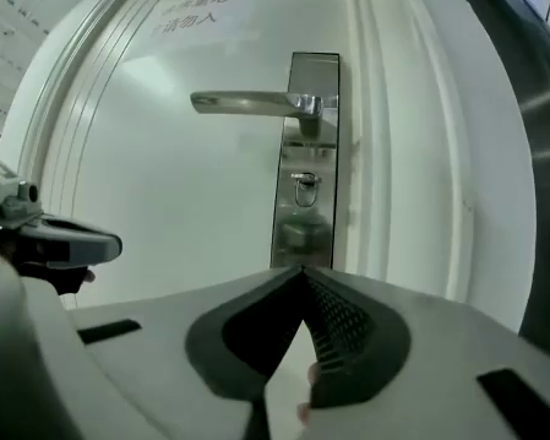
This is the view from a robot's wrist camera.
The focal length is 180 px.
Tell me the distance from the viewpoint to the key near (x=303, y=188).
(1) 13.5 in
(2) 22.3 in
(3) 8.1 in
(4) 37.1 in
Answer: (3)
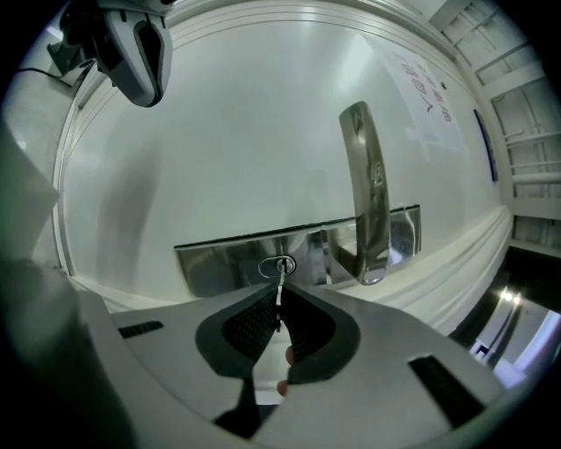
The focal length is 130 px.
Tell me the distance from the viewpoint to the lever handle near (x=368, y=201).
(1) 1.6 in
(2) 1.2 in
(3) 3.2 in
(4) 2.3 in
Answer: (3)
